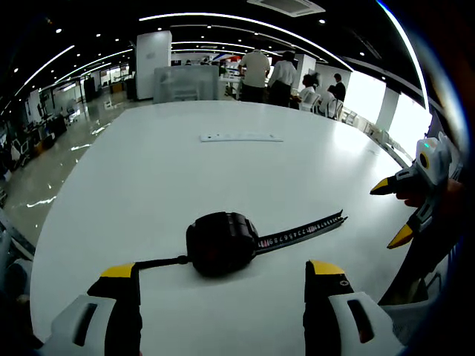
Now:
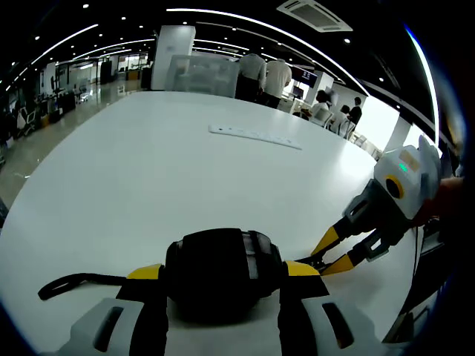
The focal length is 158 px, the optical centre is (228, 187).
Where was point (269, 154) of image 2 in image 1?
[253, 152]
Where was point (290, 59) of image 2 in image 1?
[269, 47]
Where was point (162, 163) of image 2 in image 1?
[168, 176]
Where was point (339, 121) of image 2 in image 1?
[326, 100]
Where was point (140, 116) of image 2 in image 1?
[138, 135]
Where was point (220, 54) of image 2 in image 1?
[200, 52]
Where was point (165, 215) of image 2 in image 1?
[179, 215]
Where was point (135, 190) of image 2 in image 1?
[152, 201]
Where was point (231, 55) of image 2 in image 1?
[210, 52]
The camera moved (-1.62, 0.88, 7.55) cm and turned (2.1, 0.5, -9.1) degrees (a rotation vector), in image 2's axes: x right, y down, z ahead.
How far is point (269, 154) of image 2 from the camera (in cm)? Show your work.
In image 1: (253, 152)
Lens distortion: small
With the camera's turn undone = (253, 152) rotated by (-2.1, -0.5, 9.1) degrees = (256, 162)
Shift in x = 256 - 269 = -13 px
Pixels from centre = 256 - 228 = 28 px
Depth = (focal length * move right - pixels from centre * move ahead) / shift = (158 * (-1.62) - 28 * 7.55) / (-13) = (-255.96 - 211.4) / (-13) = -467.36 / (-13) = 36.0 cm
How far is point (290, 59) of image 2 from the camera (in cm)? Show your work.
In image 1: (269, 47)
Lens distortion: too large to triangulate
Depth by eye: about 463.2 cm
